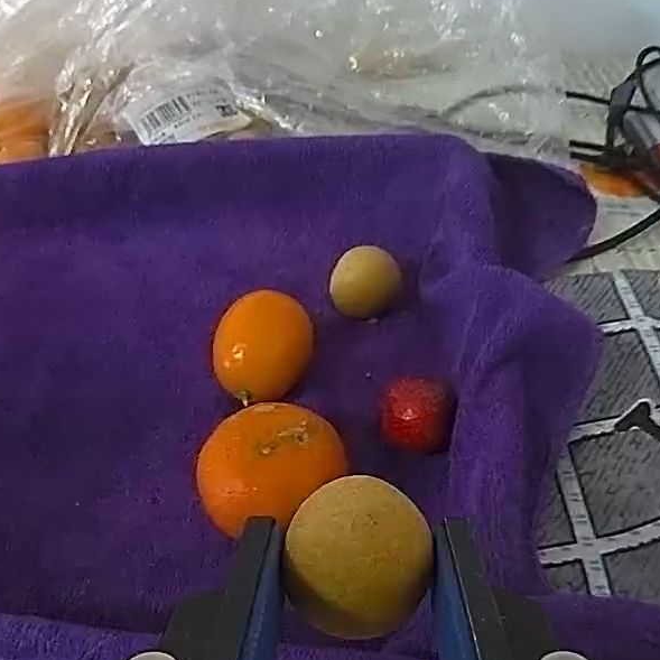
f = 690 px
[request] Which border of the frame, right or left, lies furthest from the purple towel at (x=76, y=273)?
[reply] right
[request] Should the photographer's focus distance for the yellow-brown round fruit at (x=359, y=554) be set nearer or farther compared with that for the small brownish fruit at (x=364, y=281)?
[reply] nearer
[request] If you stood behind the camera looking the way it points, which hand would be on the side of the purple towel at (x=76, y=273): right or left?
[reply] left
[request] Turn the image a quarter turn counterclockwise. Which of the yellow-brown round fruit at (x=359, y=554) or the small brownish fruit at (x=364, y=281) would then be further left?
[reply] the small brownish fruit
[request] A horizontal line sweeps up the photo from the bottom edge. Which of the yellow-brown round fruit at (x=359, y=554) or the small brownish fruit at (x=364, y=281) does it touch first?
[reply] the yellow-brown round fruit
